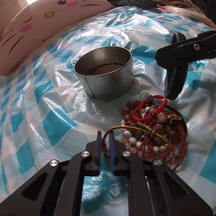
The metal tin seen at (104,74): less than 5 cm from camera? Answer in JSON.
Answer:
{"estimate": false}
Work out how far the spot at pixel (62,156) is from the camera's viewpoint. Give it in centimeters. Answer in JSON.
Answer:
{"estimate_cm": 12.1}
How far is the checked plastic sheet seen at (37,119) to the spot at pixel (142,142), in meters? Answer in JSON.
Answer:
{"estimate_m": 0.180}
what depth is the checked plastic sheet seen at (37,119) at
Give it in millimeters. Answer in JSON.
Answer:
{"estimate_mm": 160}
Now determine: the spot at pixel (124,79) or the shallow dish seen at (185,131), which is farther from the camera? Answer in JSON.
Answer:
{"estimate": "spot at pixel (124,79)"}
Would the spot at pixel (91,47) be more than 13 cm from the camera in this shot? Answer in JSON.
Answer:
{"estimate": true}
